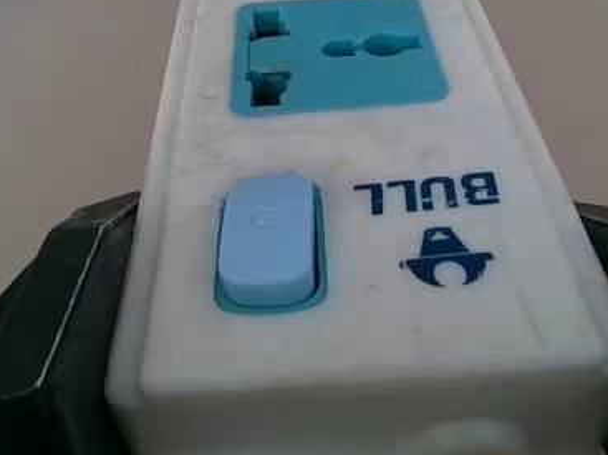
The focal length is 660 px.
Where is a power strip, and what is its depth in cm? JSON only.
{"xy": [371, 305], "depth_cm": 7.2}
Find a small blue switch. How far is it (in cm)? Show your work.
Location: (267, 242)
Endpoints: (219, 241), (317, 241)
Apparent size = 317 - 219 = 98 px
Physical size ~ 1.1 cm
Depth = focal length * physical size / apparent size = 660 * 1.1 / 98 = 7.4 cm
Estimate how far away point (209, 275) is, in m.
0.075
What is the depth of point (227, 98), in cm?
10.1
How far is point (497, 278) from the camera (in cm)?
7.2
